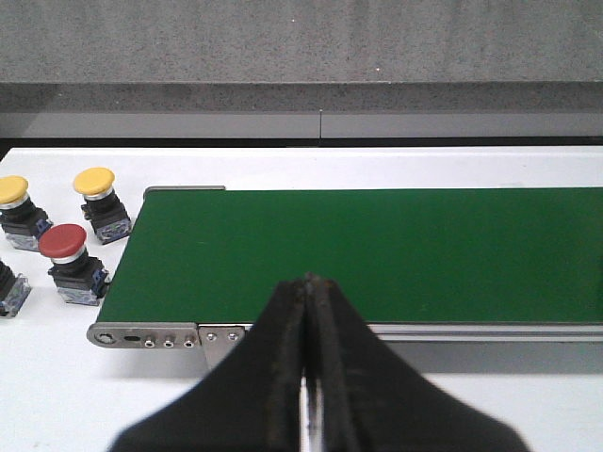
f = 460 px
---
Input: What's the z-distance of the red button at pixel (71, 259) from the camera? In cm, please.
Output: roughly 39.4 cm
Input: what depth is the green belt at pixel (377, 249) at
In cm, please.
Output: roughly 38.9 cm
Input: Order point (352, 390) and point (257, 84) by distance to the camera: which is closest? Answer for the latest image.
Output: point (352, 390)
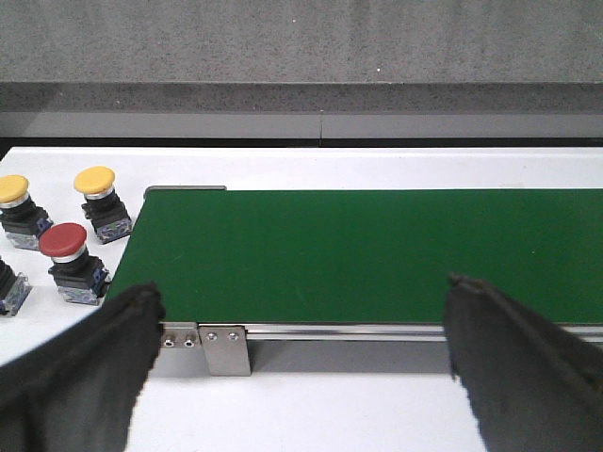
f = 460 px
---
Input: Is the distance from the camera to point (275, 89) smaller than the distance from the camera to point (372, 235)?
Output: no
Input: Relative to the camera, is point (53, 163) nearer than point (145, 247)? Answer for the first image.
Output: no
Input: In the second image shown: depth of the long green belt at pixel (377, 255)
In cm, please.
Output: roughly 38.5 cm
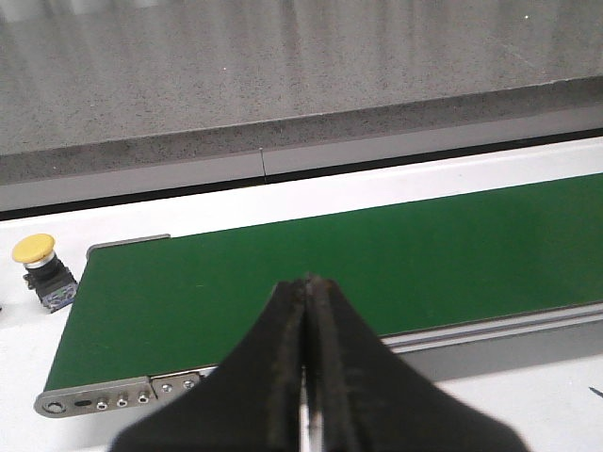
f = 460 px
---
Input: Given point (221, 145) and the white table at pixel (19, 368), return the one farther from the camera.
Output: point (221, 145)
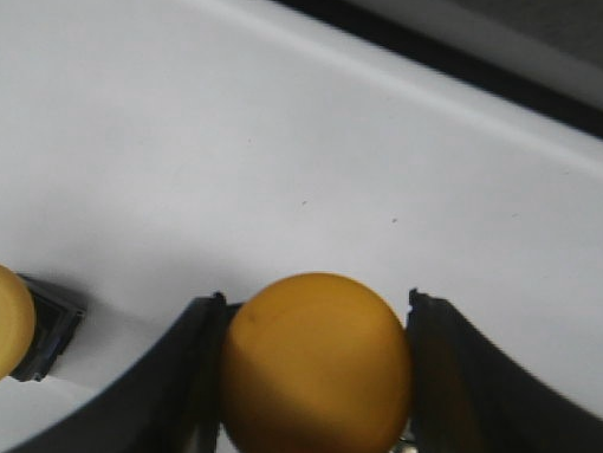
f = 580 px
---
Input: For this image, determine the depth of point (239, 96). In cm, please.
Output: roughly 26.6 cm
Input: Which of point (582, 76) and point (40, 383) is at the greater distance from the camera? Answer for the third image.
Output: point (582, 76)
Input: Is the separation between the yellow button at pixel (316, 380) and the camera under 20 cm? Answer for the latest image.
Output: yes
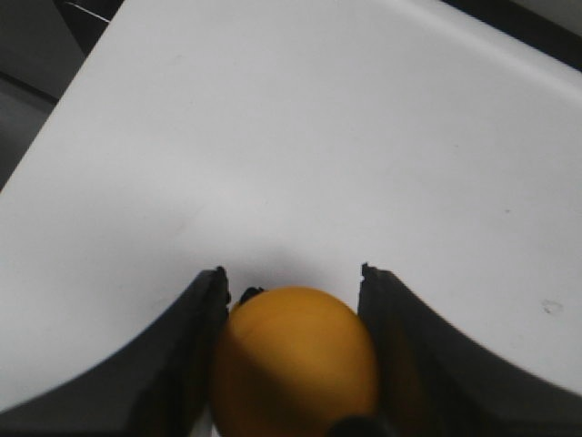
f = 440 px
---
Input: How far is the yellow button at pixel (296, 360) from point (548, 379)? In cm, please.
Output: roughly 15.2 cm
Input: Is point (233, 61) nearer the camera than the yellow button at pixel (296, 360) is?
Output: no
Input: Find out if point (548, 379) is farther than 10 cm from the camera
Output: yes
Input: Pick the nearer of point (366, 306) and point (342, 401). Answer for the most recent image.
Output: point (342, 401)
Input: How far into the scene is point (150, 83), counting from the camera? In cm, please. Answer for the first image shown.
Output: roughly 55.2 cm
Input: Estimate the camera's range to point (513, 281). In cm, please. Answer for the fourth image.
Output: roughly 27.8 cm
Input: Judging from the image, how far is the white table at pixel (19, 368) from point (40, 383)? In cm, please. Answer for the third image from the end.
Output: roughly 3.0 cm
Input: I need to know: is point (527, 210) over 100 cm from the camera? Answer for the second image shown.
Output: no
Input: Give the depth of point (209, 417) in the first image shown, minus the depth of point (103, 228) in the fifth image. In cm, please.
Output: -12.0 cm
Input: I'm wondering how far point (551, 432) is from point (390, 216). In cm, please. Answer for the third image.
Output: roughly 21.1 cm
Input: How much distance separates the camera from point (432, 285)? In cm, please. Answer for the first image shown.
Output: roughly 36.1 cm
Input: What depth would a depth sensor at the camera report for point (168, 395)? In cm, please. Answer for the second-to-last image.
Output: roughly 8.3 cm
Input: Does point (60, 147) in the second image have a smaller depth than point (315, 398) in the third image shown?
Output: no
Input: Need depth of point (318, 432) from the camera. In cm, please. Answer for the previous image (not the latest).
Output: roughly 10.6 cm
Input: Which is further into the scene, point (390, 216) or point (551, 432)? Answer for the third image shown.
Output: point (390, 216)
